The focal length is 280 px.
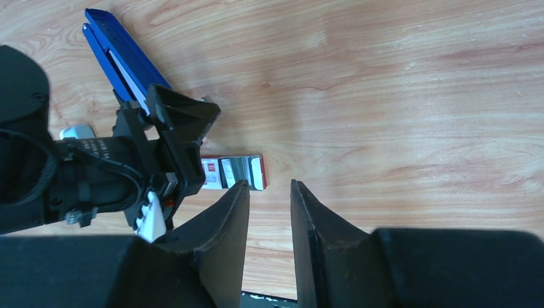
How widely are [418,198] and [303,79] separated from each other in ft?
0.514

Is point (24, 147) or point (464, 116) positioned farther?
point (464, 116)

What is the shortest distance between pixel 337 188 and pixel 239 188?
7.13 inches

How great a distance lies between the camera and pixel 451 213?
247mm

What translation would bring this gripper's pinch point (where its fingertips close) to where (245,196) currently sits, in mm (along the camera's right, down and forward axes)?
(-5, 1, -26)

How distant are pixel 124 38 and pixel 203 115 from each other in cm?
16.3

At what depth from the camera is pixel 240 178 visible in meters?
0.320

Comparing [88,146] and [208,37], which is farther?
[208,37]

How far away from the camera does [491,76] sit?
0.212m

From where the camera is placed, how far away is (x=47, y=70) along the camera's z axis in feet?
1.388

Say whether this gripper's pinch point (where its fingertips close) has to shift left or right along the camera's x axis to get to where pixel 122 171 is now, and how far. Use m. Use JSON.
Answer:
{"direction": "left", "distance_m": 0.098}

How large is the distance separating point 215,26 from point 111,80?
151mm

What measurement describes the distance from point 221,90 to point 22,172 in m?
0.201

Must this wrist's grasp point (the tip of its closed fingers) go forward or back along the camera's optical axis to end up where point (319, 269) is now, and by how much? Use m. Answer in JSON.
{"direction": "back", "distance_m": 0.092}

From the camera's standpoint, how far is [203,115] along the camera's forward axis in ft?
0.875

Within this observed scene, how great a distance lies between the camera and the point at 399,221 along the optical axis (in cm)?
26.7

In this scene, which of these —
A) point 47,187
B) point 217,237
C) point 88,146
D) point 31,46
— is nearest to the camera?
point 217,237

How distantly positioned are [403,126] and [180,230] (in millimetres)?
225

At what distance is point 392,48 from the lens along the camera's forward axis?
23.4 cm

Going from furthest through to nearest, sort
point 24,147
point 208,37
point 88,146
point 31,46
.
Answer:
point 31,46, point 208,37, point 88,146, point 24,147

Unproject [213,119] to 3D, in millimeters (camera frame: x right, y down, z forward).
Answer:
(-55, -33, 273)

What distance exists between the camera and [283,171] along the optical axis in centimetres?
30.4

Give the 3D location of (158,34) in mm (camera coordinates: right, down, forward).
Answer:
(-132, -141, 326)

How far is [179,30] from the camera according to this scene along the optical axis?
1.026ft

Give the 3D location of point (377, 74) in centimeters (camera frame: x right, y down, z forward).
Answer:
(9.6, -6.9, 24.4)

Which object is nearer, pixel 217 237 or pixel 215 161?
pixel 217 237

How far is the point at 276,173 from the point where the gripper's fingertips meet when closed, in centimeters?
15.9
